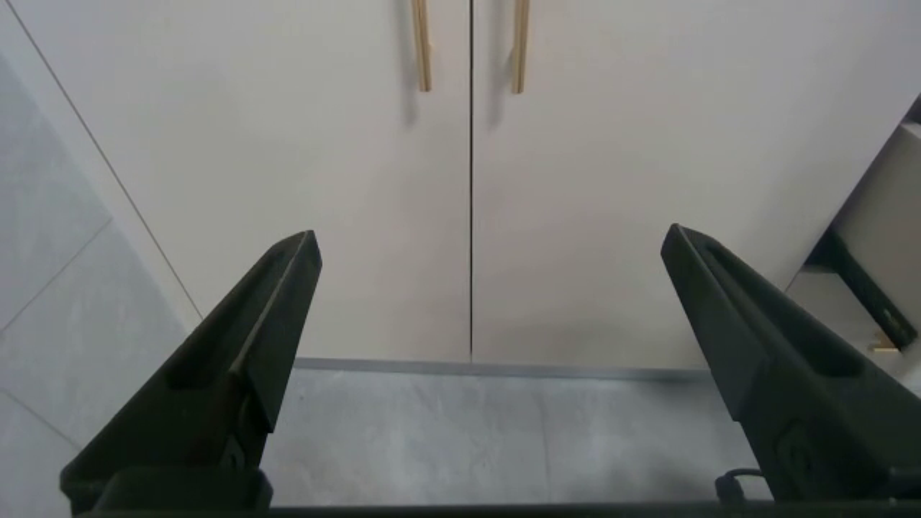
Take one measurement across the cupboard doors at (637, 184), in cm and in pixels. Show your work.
Real size: about 40.0 cm
Edge pixels: (474, 184), (855, 184)
Apparent size = 855 - 474 = 381 px
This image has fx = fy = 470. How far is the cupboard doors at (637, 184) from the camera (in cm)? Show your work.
Depth = focal length * real size / apparent size = 470 * 40.0 / 381 = 49.3 cm
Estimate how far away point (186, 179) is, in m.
0.508
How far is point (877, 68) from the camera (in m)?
0.403
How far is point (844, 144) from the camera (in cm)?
45.4
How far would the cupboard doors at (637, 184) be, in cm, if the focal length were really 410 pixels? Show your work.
Depth = focal length * real size / apparent size = 410 * 40.0 / 381 = 43.0 cm
